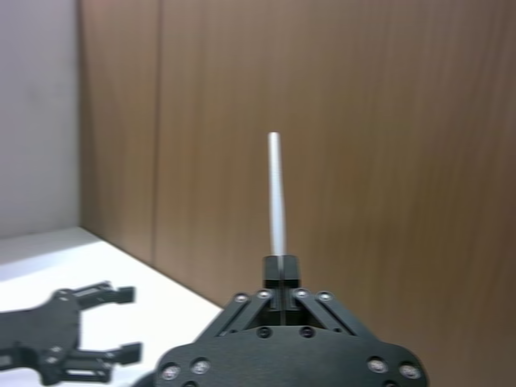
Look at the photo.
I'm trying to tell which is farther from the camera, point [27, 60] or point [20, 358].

point [27, 60]

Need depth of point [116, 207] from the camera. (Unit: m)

0.780 meters

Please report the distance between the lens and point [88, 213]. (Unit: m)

0.892 meters

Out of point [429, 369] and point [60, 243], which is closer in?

point [429, 369]

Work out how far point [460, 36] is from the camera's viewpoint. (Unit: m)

0.307 meters

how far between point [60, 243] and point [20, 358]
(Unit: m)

0.610 meters

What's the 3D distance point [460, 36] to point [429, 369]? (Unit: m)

0.356 meters

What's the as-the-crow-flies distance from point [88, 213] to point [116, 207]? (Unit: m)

0.176 meters

